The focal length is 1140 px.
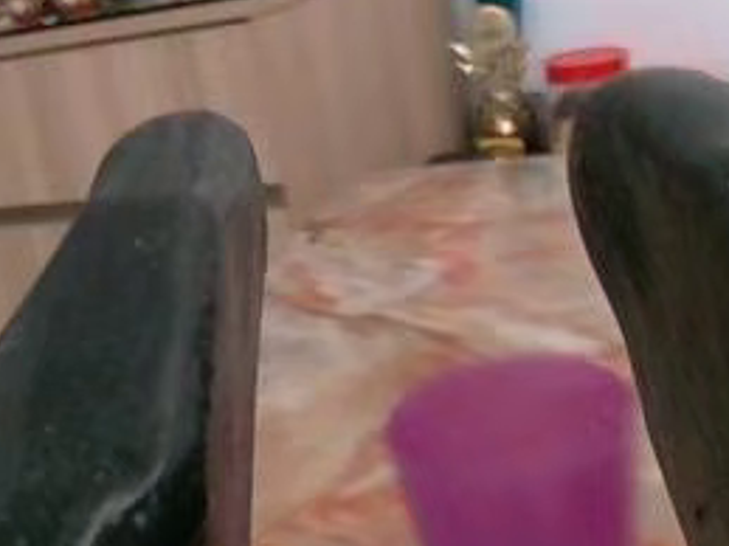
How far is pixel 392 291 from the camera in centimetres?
68.8

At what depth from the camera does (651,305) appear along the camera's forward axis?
91 millimetres

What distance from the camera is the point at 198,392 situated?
0.219 ft

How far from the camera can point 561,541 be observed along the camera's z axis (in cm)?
31.7

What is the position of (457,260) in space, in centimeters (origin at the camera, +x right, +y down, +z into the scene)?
(5.8, -0.8, 72.4)

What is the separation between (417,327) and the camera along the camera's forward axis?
2.061 feet

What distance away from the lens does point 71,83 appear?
1063mm

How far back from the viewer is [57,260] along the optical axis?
0.075m

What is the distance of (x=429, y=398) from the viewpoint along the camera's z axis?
0.350 m

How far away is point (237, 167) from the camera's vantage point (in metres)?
0.095
